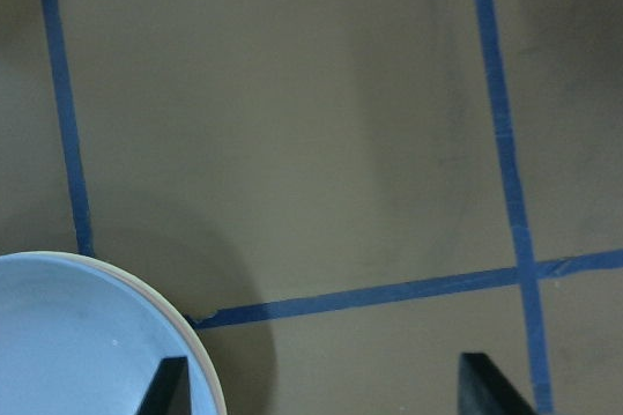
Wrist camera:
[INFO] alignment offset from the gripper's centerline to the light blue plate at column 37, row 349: 0.153 m left / 0.052 m down
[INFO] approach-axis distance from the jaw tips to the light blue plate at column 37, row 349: 0.144 m
